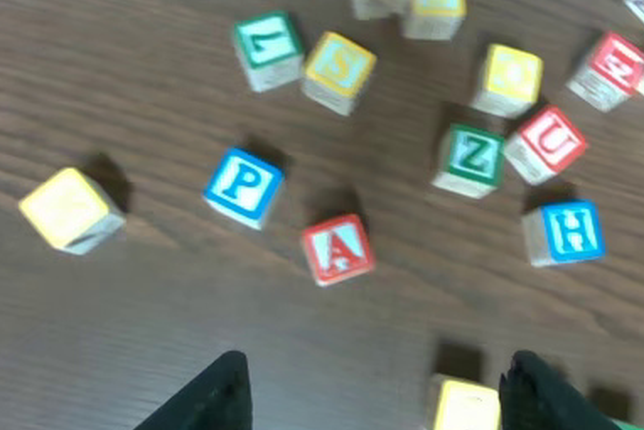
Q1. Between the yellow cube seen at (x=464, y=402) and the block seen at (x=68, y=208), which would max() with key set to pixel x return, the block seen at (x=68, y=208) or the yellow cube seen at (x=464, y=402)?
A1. the yellow cube

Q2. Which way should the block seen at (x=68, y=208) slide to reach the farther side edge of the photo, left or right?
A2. right

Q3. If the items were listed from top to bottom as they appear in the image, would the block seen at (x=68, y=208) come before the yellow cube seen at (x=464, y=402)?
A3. yes

